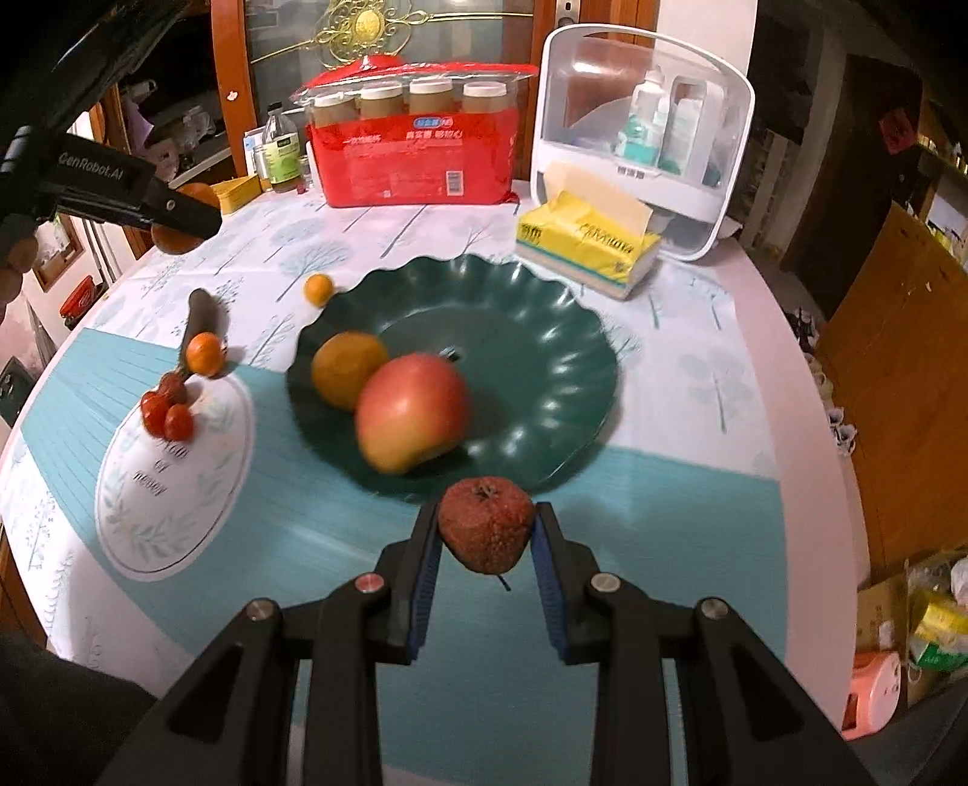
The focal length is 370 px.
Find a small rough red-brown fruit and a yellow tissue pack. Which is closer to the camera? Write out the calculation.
Small rough red-brown fruit: at (486, 524), depth ≈ 10.2 cm
Yellow tissue pack: at (582, 242), depth ≈ 32.2 cm
Compare the depths: 10.2 < 32.2
Closer: small rough red-brown fruit
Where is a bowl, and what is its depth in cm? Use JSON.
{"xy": [544, 338], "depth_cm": 29.3}
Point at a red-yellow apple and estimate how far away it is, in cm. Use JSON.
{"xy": [414, 413], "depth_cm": 18.2}
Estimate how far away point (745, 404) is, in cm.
27.0
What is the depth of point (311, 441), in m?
0.210
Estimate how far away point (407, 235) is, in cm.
41.0
